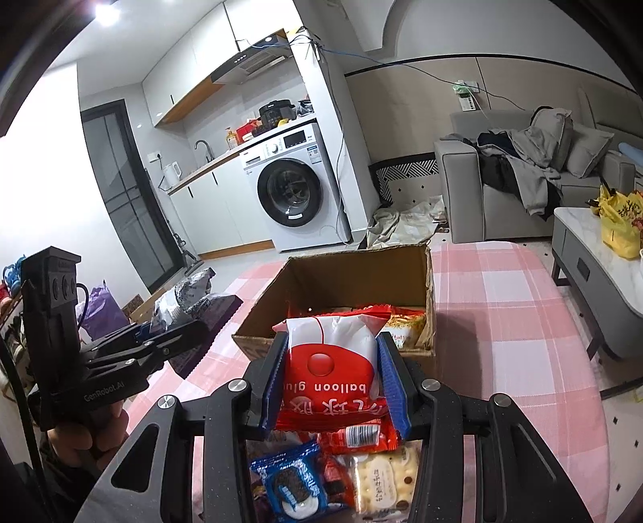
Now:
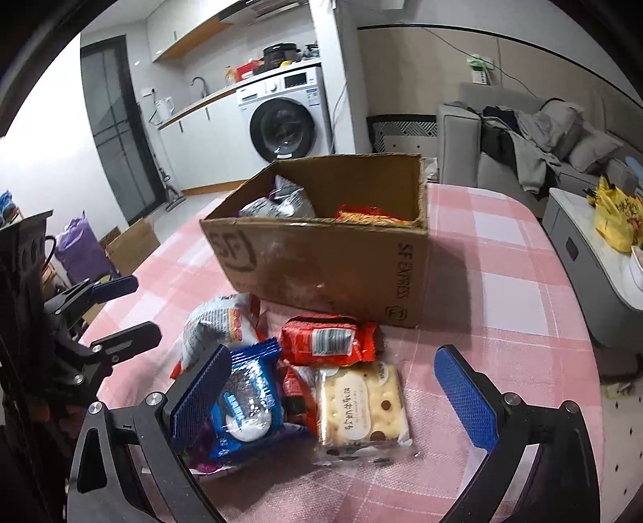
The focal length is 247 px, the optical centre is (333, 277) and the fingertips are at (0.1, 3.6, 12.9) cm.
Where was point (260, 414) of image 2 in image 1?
[309, 500]
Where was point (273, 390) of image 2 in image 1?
[317, 481]
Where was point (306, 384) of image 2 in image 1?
[343, 468]
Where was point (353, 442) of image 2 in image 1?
[383, 509]
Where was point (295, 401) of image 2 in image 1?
[335, 484]
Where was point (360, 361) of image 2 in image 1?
[386, 450]
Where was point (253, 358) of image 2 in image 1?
[299, 457]
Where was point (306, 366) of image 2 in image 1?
[342, 455]
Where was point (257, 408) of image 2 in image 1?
[306, 495]
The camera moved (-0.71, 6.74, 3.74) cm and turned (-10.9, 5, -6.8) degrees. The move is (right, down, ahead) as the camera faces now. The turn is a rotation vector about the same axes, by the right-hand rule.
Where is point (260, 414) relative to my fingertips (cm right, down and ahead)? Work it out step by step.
In image 1: (309, 500)
Lens distortion: too large to triangulate
Depth by eye ≈ 14.6 cm
Right of the camera ≈ -5.0 cm
Down from the camera ≈ 9.5 cm
From the fingertips = (right, down, depth) - fingertips = (-5.0, 9.5, 14.6) - (0.1, 3.6, 12.9) = (-5.1, 5.9, 1.7) cm
Is that point where the fingertips would close? no
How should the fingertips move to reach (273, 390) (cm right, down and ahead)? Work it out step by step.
In image 1: (317, 481)
Lens distortion: too large to triangulate
Depth by eye ≈ 16.3 cm
Right of the camera ≈ -4.3 cm
Down from the camera ≈ 8.2 cm
From the fingertips = (right, down, depth) - fingertips = (-4.3, 8.2, 16.3) - (0.1, 3.6, 12.9) = (-4.4, 4.6, 3.4) cm
Is that point where the fingertips would close? no
